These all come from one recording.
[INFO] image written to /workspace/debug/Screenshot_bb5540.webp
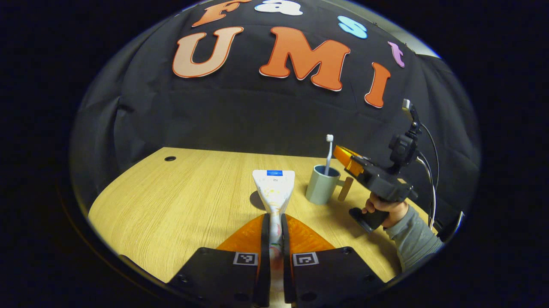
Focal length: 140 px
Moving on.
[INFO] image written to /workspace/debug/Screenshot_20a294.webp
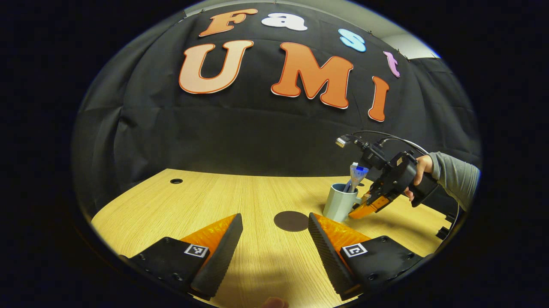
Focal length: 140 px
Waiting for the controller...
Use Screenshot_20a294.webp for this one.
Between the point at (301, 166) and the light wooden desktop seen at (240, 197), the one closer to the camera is the light wooden desktop seen at (240, 197).
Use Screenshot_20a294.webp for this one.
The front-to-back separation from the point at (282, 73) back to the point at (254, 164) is 5.6 in.
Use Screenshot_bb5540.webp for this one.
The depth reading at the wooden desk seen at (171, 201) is 11.0 in.
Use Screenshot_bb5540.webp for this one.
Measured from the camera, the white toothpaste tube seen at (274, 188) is 5.9 in away.
